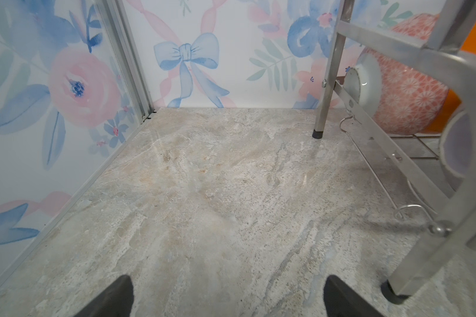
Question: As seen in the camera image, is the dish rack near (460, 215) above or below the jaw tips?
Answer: The dish rack near (460, 215) appears above the jaw tips in the camera image.

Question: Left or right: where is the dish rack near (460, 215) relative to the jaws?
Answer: Confirmed: right.

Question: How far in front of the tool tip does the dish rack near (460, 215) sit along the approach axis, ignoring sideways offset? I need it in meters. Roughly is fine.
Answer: About 0.02 meters.

